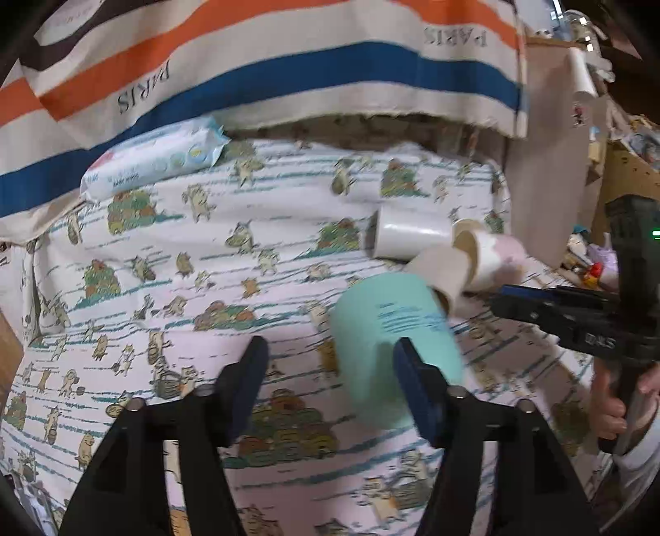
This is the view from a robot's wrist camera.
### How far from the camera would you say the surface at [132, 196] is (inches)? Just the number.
9.5

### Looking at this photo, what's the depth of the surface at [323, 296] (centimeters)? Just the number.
30.9

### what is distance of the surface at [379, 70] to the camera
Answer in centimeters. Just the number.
24.7

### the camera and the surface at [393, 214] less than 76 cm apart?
yep

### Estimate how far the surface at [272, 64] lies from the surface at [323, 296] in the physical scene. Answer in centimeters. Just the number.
33.0

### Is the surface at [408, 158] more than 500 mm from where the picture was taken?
nope

